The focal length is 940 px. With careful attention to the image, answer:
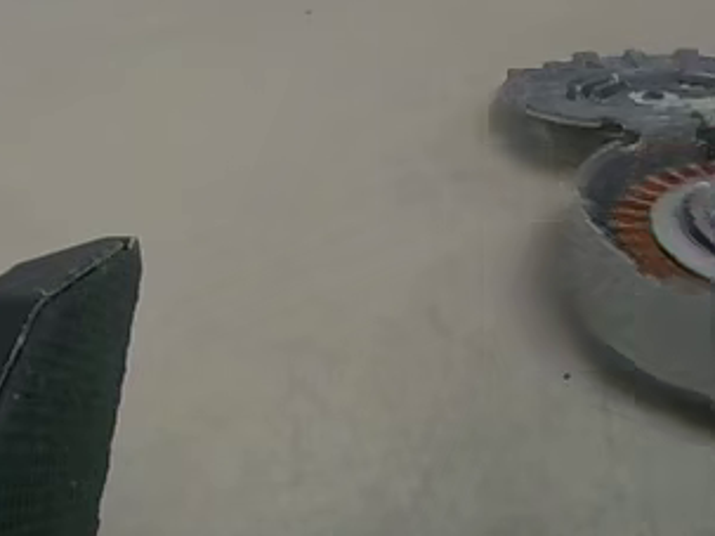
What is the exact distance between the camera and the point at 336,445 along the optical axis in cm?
18.5

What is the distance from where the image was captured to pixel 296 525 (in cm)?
17.0

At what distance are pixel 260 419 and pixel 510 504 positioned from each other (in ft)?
0.170

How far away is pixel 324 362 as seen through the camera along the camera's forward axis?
0.205m

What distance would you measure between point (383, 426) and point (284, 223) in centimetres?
7.8

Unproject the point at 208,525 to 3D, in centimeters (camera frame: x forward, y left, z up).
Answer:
(17.0, 2.7, -4.6)

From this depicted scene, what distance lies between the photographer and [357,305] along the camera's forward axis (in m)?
0.220

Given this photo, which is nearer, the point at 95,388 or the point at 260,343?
the point at 95,388

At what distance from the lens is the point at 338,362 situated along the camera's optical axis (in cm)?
20.5

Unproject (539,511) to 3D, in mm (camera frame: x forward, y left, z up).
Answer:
(171, -32, -43)

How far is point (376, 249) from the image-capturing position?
0.780 ft

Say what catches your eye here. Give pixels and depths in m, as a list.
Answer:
- spoked rotor (657, 90): 0.273 m

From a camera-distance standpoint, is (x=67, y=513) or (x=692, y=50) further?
(x=692, y=50)

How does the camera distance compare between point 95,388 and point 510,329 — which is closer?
point 95,388

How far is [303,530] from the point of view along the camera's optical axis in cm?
16.9

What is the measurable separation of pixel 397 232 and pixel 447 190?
0.98 inches

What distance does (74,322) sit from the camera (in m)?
0.082

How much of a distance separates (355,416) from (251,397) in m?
0.022
